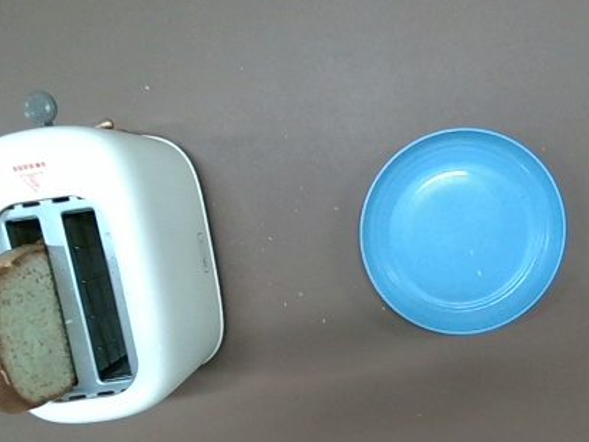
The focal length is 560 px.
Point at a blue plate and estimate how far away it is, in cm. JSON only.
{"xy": [463, 224], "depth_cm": 55.2}
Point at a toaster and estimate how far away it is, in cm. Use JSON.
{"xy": [112, 198], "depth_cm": 39.4}
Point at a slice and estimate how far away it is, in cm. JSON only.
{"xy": [10, 314], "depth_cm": 35.5}
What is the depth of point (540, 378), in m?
0.58
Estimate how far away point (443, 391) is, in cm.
58.7
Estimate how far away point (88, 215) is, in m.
0.42
